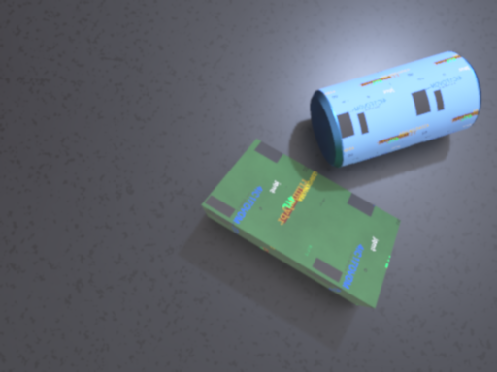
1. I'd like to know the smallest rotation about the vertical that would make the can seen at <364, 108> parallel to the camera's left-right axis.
17 deg
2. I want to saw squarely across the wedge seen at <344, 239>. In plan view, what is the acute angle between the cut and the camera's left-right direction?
59 deg
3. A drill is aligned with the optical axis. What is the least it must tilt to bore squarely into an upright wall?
78 deg
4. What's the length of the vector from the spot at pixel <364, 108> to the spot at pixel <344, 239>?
10.3 cm
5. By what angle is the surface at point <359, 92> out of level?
22 deg
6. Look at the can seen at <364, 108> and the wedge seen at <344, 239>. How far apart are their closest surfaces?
1.5 cm
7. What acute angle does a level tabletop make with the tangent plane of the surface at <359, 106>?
2 deg
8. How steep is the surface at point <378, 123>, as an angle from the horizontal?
28 deg
